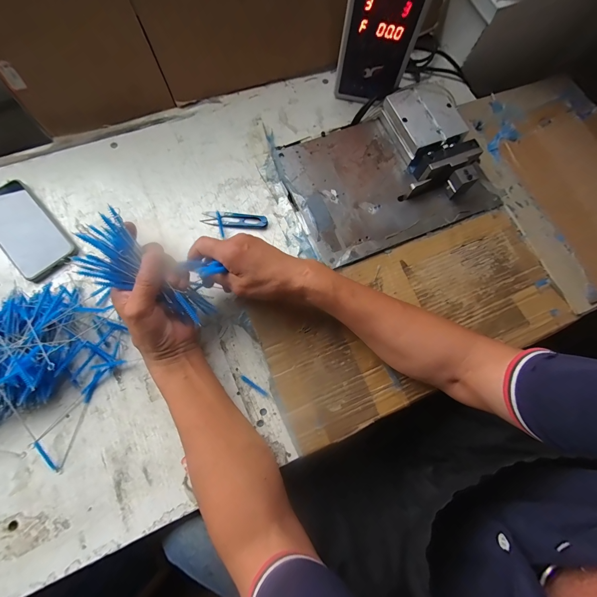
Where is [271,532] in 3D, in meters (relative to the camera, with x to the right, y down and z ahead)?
(-0.027, 0.234, 0.282)

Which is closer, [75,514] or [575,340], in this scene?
[75,514]

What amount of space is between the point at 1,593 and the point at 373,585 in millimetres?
424

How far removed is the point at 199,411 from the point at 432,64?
730 mm

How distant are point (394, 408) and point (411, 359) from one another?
0.094m

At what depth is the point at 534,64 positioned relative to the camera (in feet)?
2.591

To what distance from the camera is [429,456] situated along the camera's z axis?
0.471 metres

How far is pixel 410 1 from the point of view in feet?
1.220

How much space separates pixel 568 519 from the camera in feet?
0.616

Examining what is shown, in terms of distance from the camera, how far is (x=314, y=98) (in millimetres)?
521

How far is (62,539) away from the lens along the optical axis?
331mm

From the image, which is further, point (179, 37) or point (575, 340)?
point (575, 340)

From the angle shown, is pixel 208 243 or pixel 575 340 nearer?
pixel 208 243

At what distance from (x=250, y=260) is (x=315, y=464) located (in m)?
0.346

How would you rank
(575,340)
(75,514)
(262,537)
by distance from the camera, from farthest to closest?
1. (575,340)
2. (75,514)
3. (262,537)

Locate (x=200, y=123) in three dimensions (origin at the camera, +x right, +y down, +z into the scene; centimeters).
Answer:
(-17.1, -30.7, 49.7)

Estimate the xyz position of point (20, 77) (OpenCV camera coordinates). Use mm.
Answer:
(-416, -331, 423)

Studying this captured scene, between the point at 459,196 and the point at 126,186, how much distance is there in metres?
0.543

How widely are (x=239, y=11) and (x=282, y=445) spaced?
0.668 metres

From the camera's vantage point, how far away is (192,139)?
486 mm

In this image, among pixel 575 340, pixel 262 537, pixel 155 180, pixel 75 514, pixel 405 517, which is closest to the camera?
pixel 262 537

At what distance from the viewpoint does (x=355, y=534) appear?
390 mm

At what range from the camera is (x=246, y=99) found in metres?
0.511
